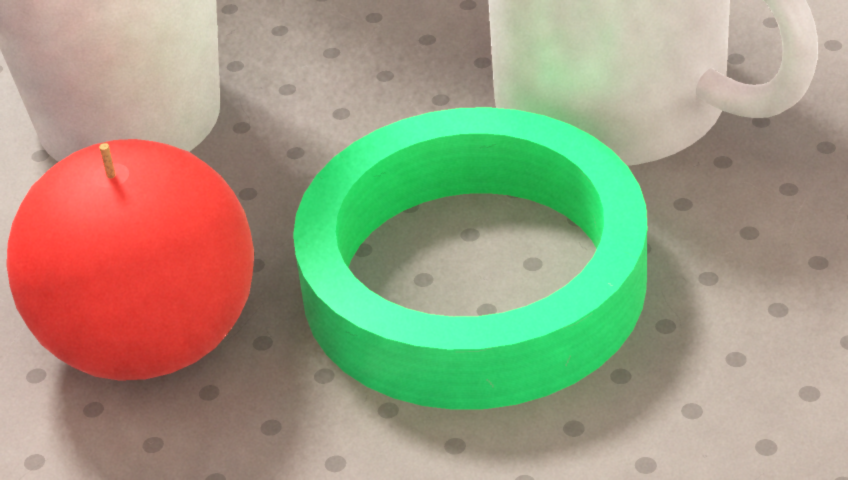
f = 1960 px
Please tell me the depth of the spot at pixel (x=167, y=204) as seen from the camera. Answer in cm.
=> The camera is 51.5 centimeters from the spot at pixel (x=167, y=204).
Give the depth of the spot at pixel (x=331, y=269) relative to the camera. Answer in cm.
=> Its depth is about 54.3 centimeters.
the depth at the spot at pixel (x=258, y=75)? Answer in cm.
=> About 64.7 centimeters.
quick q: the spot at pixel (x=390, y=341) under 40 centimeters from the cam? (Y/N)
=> N
